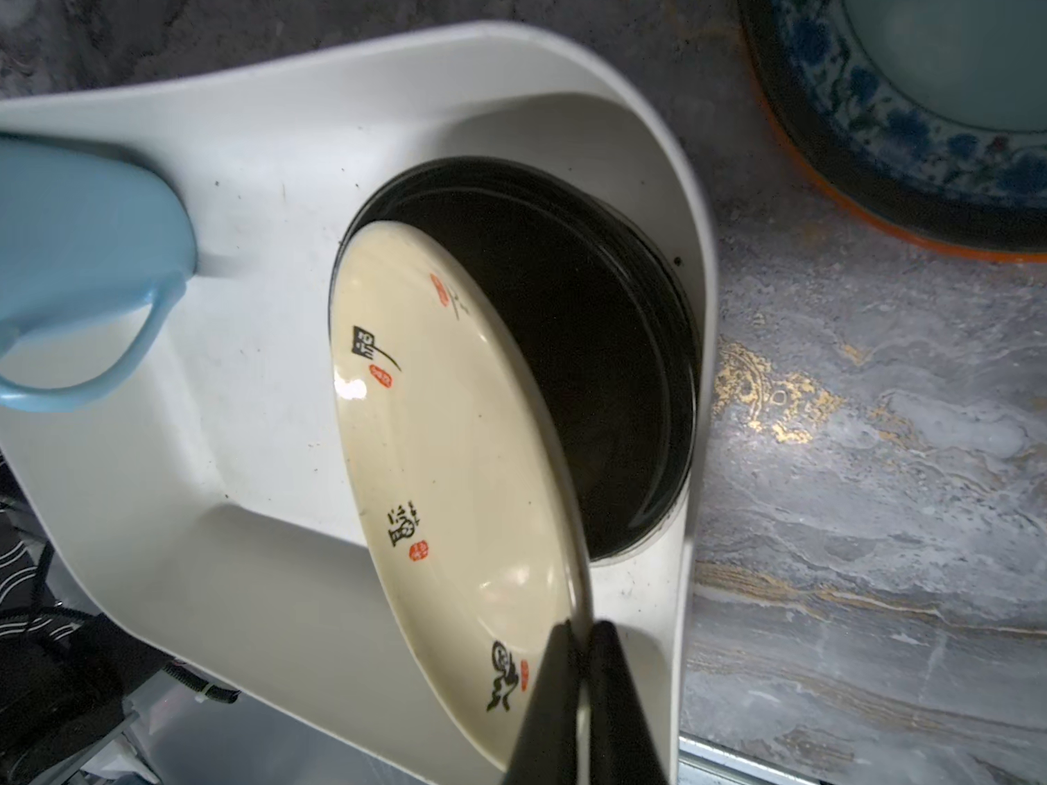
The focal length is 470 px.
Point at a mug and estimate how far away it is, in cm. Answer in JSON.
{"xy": [67, 238], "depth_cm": 19.4}
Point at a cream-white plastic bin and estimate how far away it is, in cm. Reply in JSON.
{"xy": [187, 489], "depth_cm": 32.3}
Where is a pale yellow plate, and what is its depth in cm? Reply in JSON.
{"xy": [451, 443], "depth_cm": 15.9}
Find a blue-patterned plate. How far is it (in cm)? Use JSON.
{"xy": [1015, 114], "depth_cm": 11.9}
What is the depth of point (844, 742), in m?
0.213
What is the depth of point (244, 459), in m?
0.304
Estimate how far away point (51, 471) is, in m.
0.261
